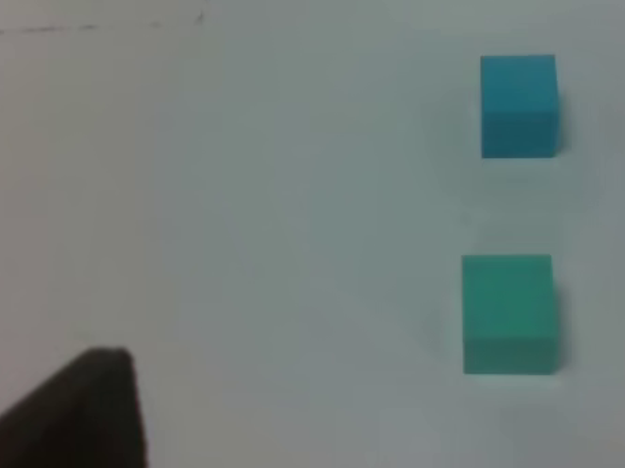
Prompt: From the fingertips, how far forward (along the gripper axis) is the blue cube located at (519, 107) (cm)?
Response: Looks like 26.0cm.

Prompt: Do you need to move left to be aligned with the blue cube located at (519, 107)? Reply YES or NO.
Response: NO

